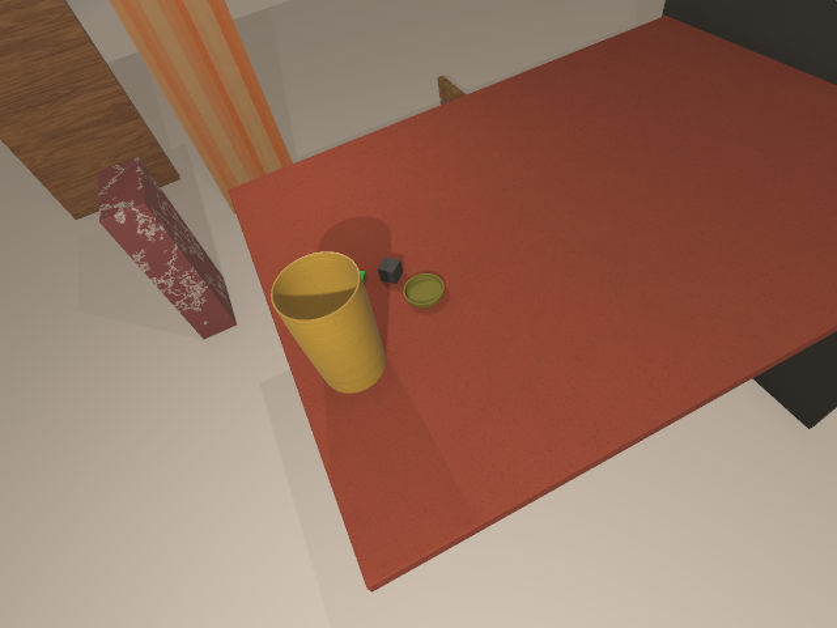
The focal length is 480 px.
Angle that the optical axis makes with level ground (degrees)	52 deg
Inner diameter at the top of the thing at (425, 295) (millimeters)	63 millimeters
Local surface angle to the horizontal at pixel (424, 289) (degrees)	0 deg
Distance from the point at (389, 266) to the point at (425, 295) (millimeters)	80 millimeters
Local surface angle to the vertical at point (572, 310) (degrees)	90 deg
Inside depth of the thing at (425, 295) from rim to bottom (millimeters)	10 millimeters
